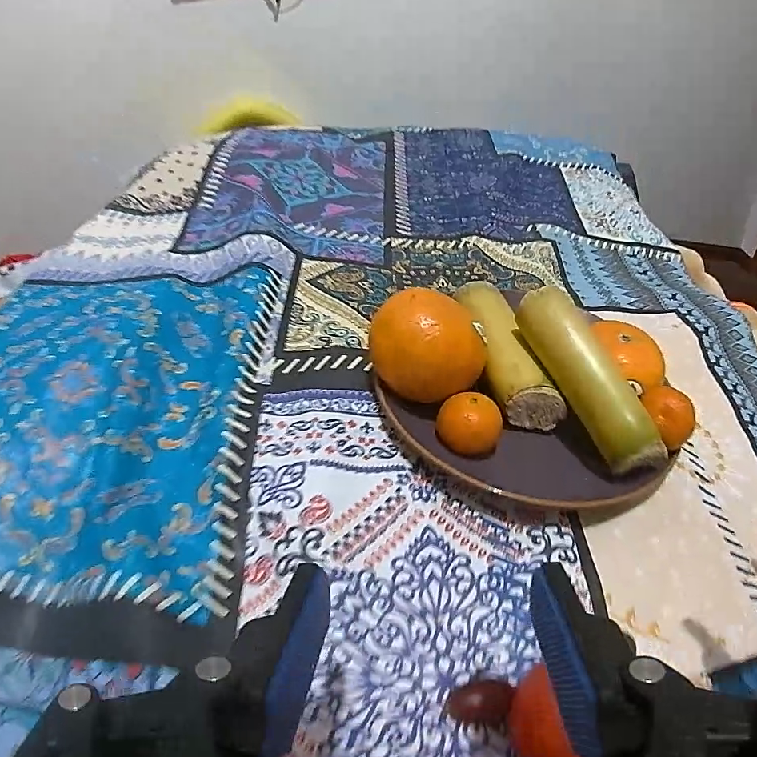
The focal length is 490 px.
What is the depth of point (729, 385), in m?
0.346
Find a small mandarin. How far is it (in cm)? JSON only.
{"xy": [470, 424], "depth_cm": 25.0}
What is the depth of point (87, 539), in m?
0.196
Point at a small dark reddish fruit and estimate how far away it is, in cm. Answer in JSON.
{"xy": [481, 703], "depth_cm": 17.6}
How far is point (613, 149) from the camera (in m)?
1.363
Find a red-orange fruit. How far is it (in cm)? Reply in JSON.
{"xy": [539, 721], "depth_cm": 15.4}
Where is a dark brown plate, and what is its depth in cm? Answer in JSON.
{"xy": [543, 478], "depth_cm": 25.7}
